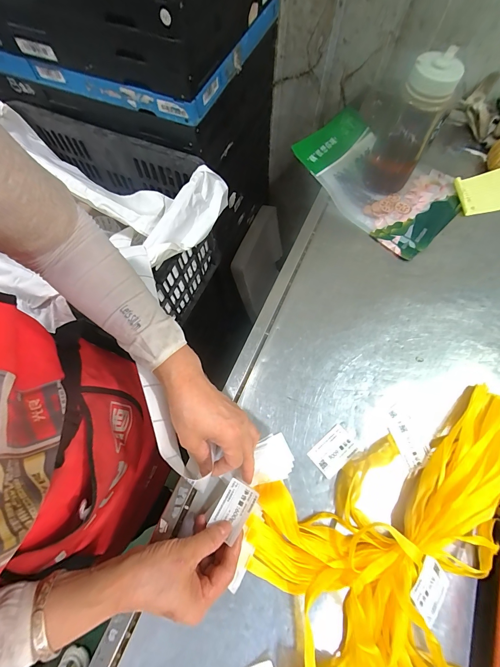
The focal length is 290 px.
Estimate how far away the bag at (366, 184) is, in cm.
55.3
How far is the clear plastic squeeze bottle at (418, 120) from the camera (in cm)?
48.8
